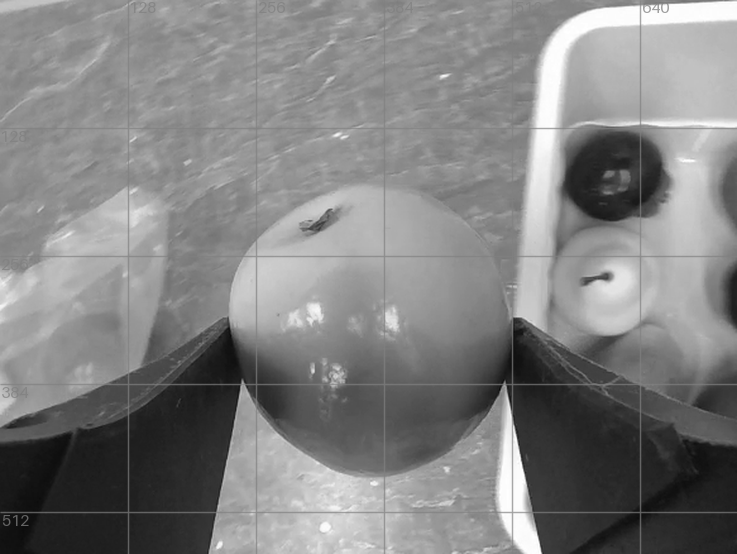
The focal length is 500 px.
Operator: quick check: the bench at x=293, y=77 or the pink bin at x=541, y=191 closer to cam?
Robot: the pink bin
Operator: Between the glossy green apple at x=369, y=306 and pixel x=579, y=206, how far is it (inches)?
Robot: 11.3 inches
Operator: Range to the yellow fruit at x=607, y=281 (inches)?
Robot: 11.6 inches
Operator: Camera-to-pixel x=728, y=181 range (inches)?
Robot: 12.9 inches
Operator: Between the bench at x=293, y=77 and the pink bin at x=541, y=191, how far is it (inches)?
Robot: 12.7 inches
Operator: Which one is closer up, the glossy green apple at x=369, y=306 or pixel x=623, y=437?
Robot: pixel x=623, y=437
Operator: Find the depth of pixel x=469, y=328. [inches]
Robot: 4.6 inches
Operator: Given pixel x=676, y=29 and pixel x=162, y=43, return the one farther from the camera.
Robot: pixel x=162, y=43
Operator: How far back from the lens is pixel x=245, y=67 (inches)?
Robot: 19.8 inches
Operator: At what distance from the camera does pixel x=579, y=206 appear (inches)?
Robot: 13.6 inches
